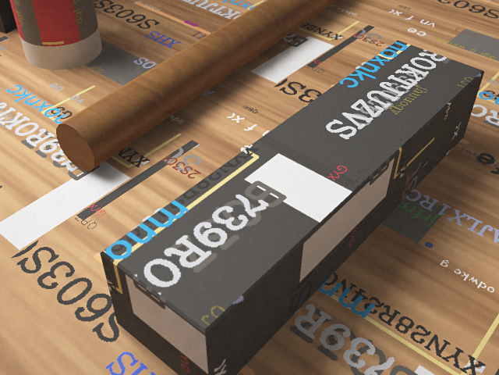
(1) How far does the box @ (286,212) lie from the point of view of this shot? Use inches.
Solution: 7.6
(2) distance the spot at (93,23) and the box @ (286,212)
Use inches.
Solution: 8.1
(3) how far between the spot at (281,217) and the spot at (497,75)
Use inches.
Solution: 8.3
(4) Need the farther of the spot at (255,265) and the spot at (212,174) from the camera.
Solution: spot at (212,174)
(5) Tell me the distance from the viewpoint to the spot at (497,75). Use inches.
Solution: 13.2
(6) The spot at (93,23) or the spot at (278,312), farther from camera?
Solution: spot at (93,23)
